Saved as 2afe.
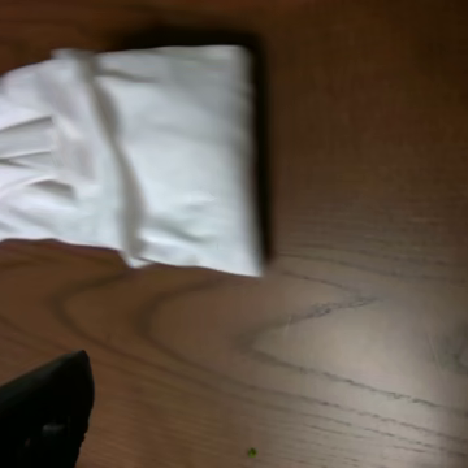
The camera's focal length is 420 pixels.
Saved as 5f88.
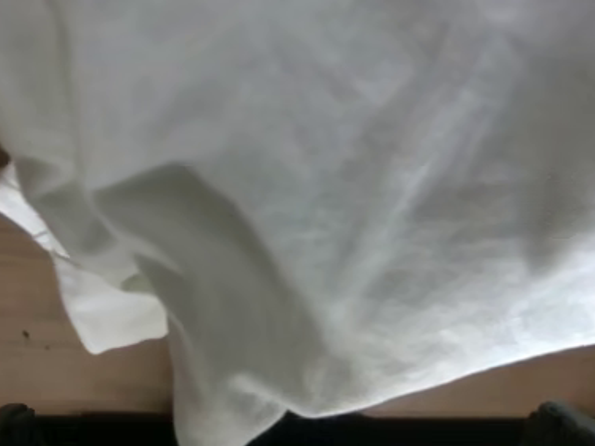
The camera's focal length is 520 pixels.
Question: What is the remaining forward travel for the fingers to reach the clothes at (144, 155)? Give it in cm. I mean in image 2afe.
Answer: Approximately 20.1 cm.

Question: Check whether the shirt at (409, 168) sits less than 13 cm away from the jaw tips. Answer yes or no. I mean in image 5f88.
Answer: Yes.

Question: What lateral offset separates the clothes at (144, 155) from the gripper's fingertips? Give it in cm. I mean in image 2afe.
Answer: 10.1 cm left.

